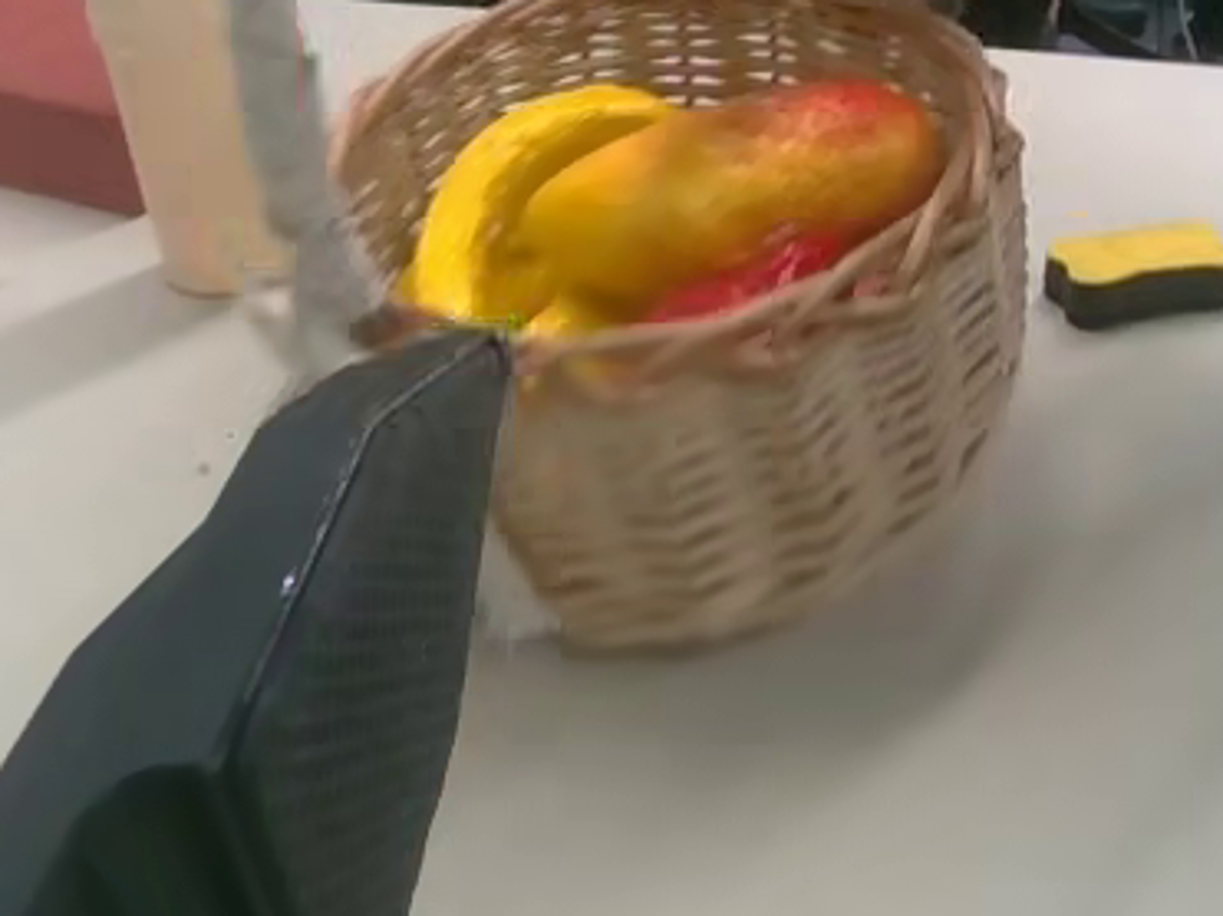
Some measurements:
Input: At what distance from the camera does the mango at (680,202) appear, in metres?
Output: 0.334 m
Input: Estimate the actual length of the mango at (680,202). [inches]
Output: 4.4 in
